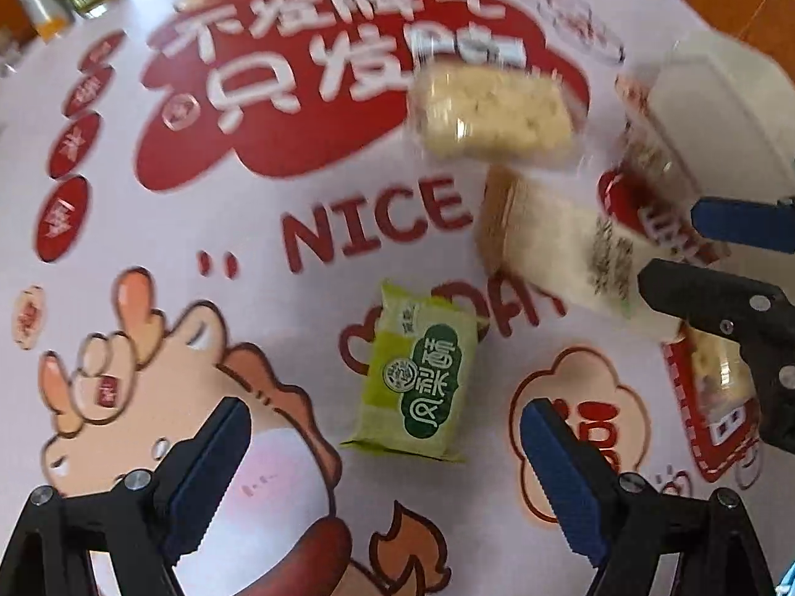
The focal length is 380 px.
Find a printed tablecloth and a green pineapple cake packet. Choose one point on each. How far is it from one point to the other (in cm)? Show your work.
Printed tablecloth: pixel (273, 229), depth ≈ 17.4 cm
Green pineapple cake packet: pixel (419, 377), depth ≈ 14.1 cm
Offset across the image ≈ 9.1 cm
Depth offset = 17.4 − 14.1 = 3.3 cm
Total distance = √(offset across the image² + depth offset²) = √(9.1² + 3.3²) = 9.7 cm
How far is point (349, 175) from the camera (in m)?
0.18
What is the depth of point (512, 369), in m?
0.16
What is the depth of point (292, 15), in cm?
22.8
